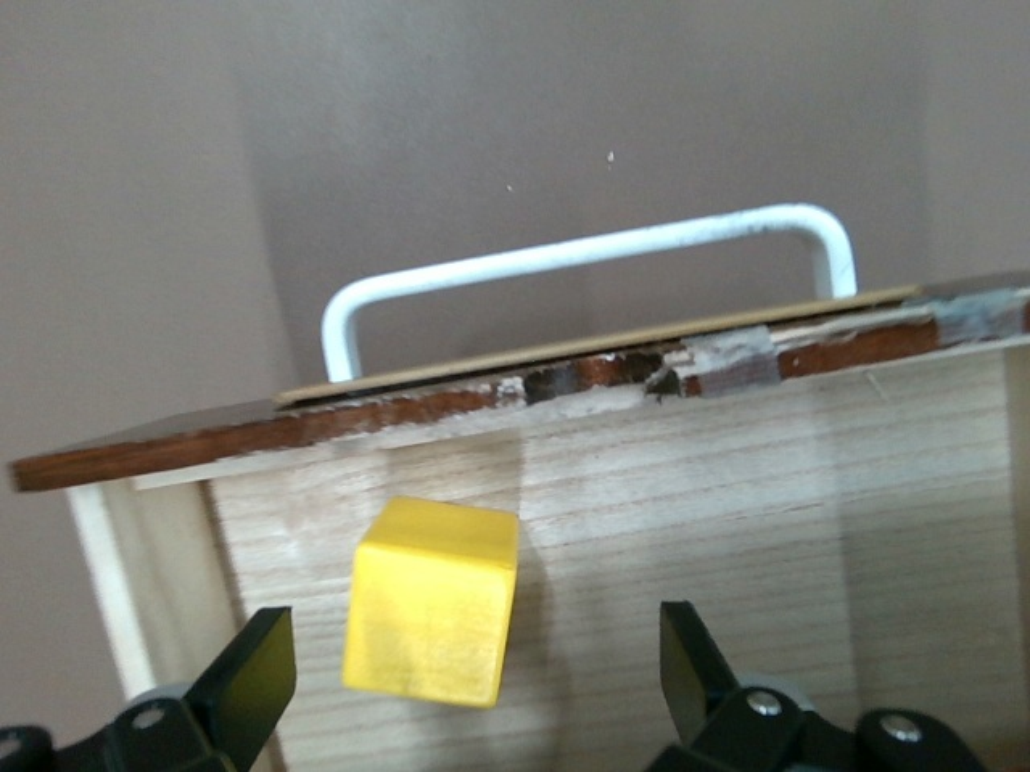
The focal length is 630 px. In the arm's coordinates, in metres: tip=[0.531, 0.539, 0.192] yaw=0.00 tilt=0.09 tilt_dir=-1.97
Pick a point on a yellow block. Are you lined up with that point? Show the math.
Yellow block: pixel (435, 563)
Where the gripper would land: (484, 577)
Gap right in the picture: about -0.014 m
Gap up in the picture: about 0.004 m
Picture right, in the arm's axes = (cos(yaw), sin(yaw)) = (cos(0.00), sin(0.00)) = (1.000, 0.000)
Picture up, in the arm's axes = (-sin(yaw), cos(yaw)) = (0.000, 1.000)
Move = gap right * picture right + gap up * picture up = -0.014 * (1.000, 0.000) + 0.004 * (0.000, 1.000) = (-0.014, 0.004) m
Goal = tip + move = (0.531, 0.539) + (-0.014, 0.004) = (0.517, 0.543) m
Length of the move = sqrt((-0.014)^2 + 0.004^2) = 0.015 m
Lined up (within 0.02 m)? 0.015 < 0.02, so yes
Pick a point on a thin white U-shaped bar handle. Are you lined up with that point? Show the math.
Thin white U-shaped bar handle: pixel (810, 221)
Where the gripper would land: (484, 577)
Gap right in the picture: about 0.097 m
Gap up in the picture: about 0.103 m
Picture right, in the arm's axes = (cos(yaw), sin(yaw)) = (cos(0.00), sin(0.00)) = (1.000, 0.000)
Picture up, in the arm's axes = (-sin(yaw), cos(yaw)) = (0.000, 1.000)
Move = gap right * picture right + gap up * picture up = 0.097 * (1.000, 0.000) + 0.103 * (0.000, 1.000) = (0.097, 0.103) m
Goal = tip + move = (0.531, 0.539) + (0.097, 0.103) = (0.628, 0.642) m
Length of the move = sqrt(0.097^2 + 0.103^2) = 0.141 m
Lined up (within 0.02 m)? 0.141 >= 0.02, so no
